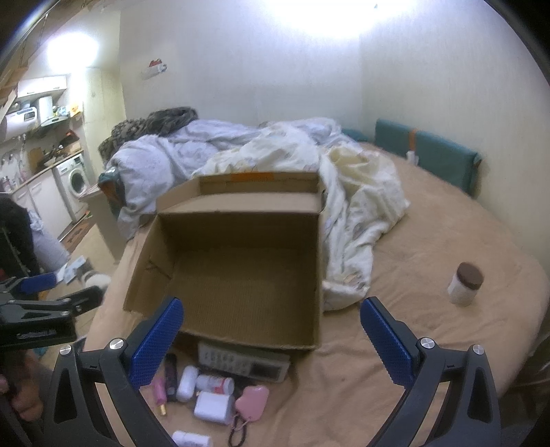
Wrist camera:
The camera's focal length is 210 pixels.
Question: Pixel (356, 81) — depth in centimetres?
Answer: 135.8 centimetres

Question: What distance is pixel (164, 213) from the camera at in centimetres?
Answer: 33.2 centimetres

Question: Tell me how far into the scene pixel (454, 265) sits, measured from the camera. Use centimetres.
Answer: 35.4 centimetres

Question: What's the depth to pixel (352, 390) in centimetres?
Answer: 21.3 centimetres

